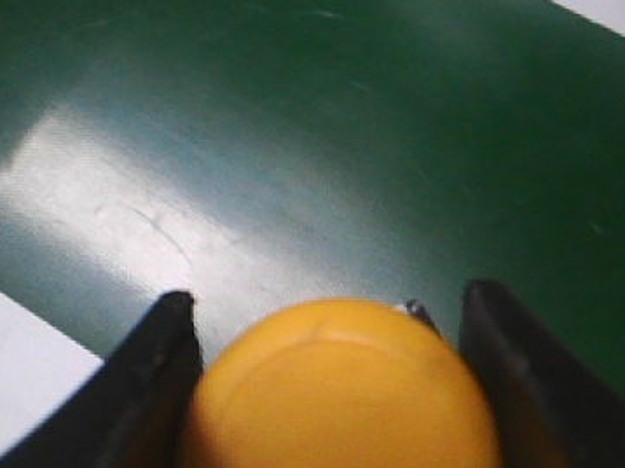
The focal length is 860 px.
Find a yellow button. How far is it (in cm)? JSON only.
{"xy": [344, 430], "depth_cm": 9.1}
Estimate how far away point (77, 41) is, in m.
0.250
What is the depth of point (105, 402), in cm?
8.4
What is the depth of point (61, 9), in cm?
25.4
